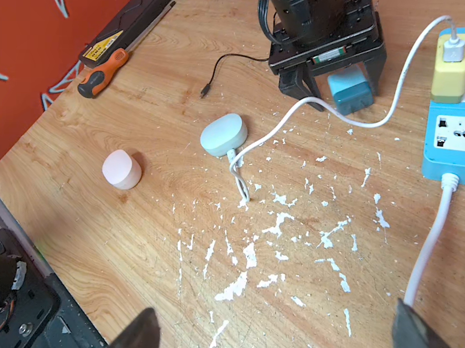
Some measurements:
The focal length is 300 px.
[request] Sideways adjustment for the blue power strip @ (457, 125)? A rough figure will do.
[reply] 6 inches to the right
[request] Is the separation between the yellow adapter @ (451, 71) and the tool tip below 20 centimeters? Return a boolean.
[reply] False
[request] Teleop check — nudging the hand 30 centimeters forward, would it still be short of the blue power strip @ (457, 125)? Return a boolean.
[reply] False
